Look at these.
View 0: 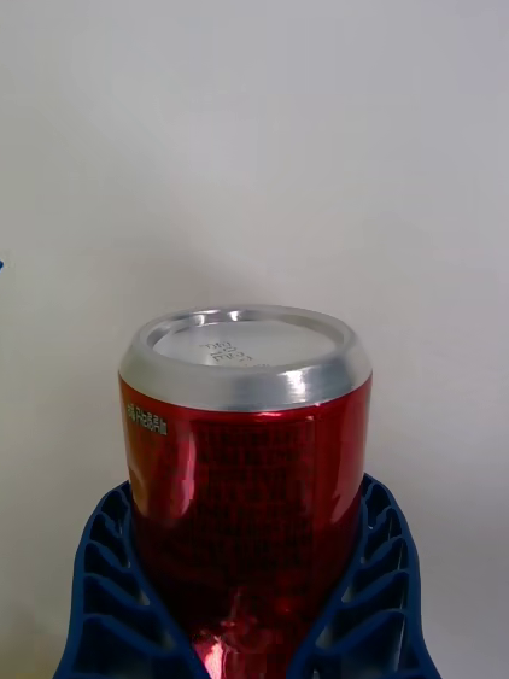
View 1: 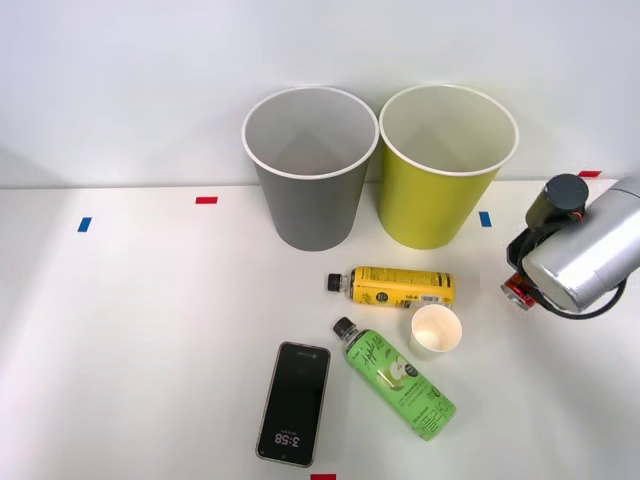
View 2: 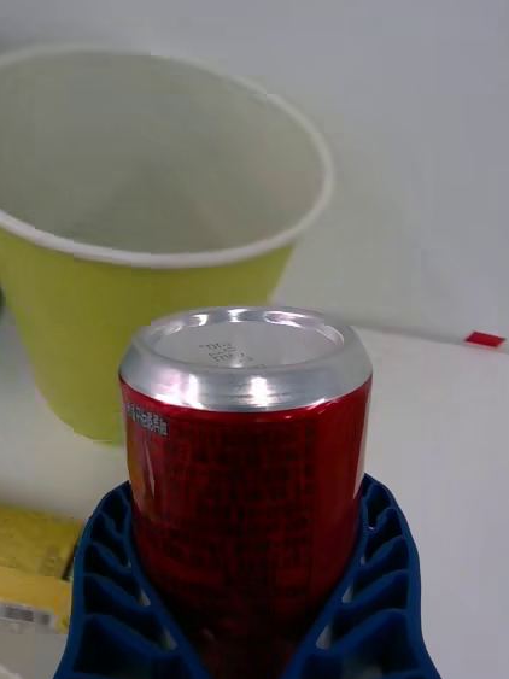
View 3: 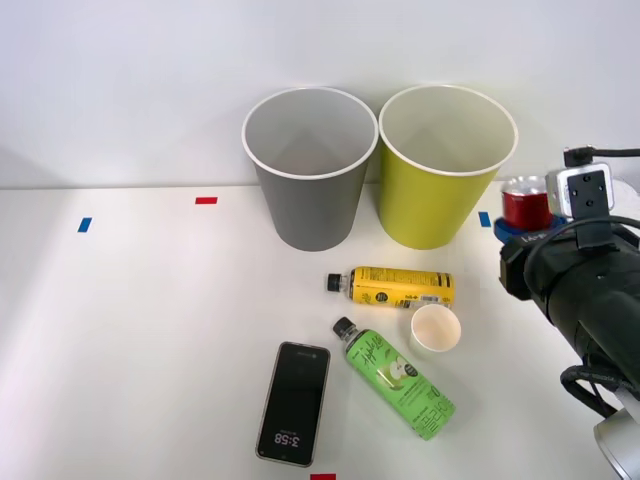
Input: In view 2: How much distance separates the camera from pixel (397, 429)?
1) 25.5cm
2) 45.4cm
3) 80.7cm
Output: 2) 45.4cm
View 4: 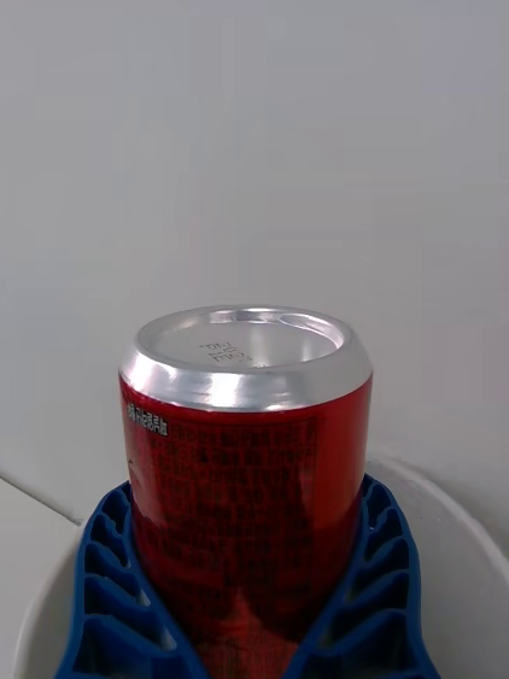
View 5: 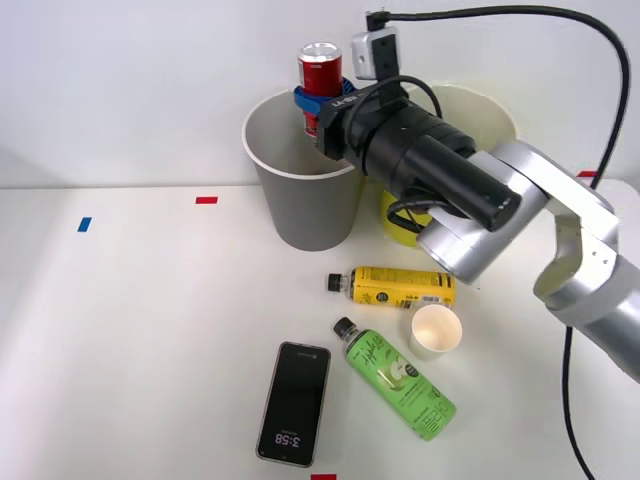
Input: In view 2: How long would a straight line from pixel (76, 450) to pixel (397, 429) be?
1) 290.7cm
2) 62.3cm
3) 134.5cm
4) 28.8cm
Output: 4) 28.8cm
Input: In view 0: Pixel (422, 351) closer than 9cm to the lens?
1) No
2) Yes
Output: 1) No
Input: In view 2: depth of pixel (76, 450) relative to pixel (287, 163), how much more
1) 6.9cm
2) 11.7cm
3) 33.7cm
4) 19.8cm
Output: 1) 6.9cm
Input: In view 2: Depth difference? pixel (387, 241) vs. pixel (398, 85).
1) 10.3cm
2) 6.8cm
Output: 1) 10.3cm
